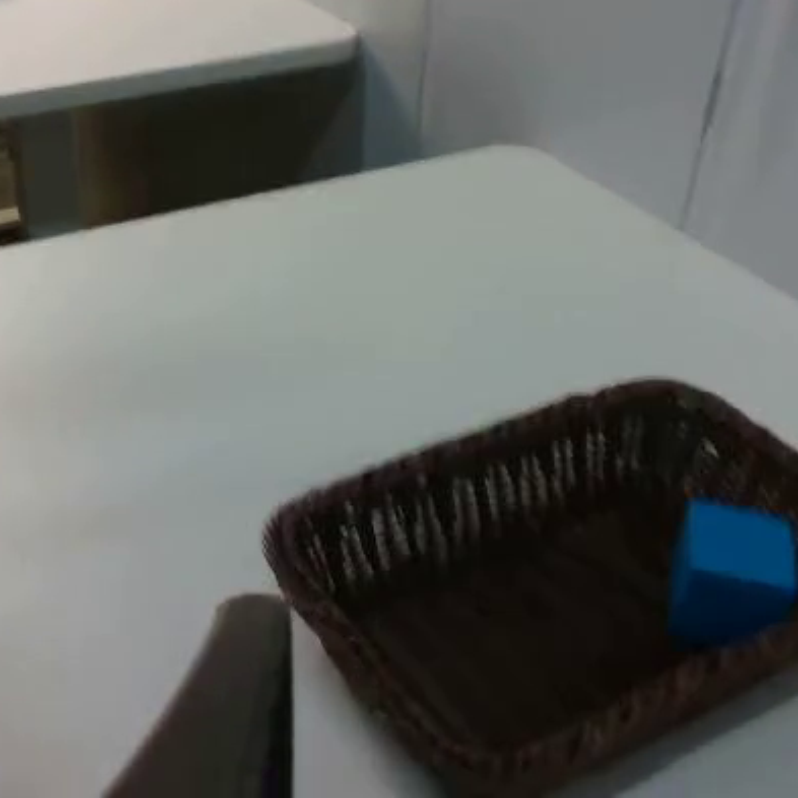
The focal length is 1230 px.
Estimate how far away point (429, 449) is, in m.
0.663
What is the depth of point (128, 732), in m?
0.582
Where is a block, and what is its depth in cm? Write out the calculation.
Pixel: (732, 573)
Opposite edges: (671, 573), (796, 573)
Span in pixels = 796 - 671 = 125 px
True span ≈ 5.8 cm
Distance = focal length × true span / span in pixels = 1230 × 5.8 / 125 = 57.1 cm
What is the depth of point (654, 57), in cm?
101.7
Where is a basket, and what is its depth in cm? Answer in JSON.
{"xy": [457, 482], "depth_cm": 66.6}
